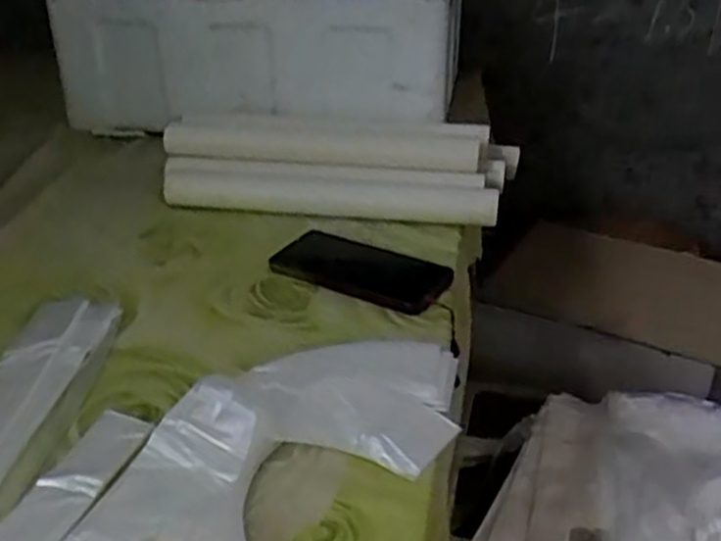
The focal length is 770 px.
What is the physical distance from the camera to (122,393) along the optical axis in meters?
0.577

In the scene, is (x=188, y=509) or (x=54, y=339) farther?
(x=54, y=339)

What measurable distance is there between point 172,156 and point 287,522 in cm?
51.5

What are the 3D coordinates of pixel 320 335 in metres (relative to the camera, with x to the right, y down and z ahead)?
(-0.033, 0.054, 0.643)

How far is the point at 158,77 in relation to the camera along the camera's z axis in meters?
0.964

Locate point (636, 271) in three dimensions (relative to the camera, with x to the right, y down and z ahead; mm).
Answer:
(480, 3, 1340)

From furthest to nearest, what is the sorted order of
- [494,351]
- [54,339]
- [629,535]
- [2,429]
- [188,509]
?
[494,351], [629,535], [54,339], [2,429], [188,509]

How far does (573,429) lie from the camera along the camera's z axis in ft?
3.461

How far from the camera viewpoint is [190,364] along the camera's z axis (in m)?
0.612

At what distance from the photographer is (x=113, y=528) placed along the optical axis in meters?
0.446

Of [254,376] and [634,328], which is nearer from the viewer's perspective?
[254,376]

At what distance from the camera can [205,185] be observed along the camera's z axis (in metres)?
0.813

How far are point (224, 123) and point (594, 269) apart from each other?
744mm

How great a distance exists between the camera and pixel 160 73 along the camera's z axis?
0.958m

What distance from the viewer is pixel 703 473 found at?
99.2cm

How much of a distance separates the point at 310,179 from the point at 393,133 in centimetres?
11.0

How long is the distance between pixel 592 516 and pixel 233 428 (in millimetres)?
616

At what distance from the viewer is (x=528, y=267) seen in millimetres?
1318

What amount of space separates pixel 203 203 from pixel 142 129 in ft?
0.845

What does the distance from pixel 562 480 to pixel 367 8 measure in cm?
63.4

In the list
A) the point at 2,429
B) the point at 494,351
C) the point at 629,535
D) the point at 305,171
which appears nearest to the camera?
the point at 2,429

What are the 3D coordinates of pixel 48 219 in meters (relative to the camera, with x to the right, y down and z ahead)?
(-0.327, -0.054, 0.808)

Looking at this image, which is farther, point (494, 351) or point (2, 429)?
point (494, 351)
